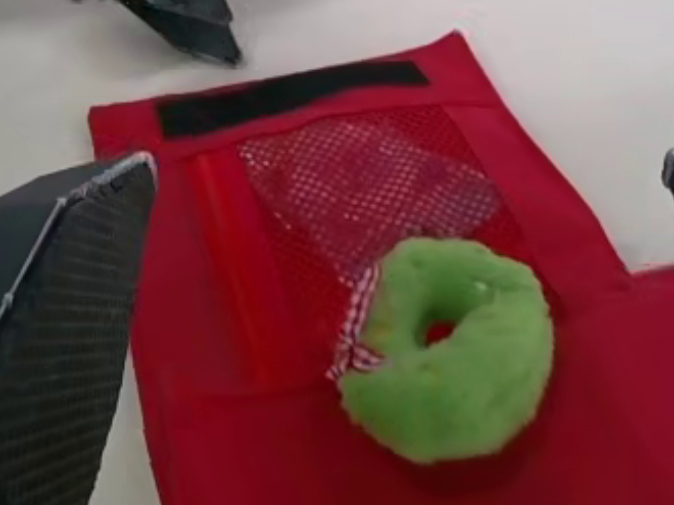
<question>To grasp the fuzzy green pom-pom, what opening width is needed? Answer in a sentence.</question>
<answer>A grasp on the fuzzy green pom-pom requires a jaw opening of about 53 mm.</answer>
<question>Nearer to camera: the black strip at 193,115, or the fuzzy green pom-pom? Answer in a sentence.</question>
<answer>Of the black strip at 193,115 and the fuzzy green pom-pom, the shallower in depth is the fuzzy green pom-pom.</answer>
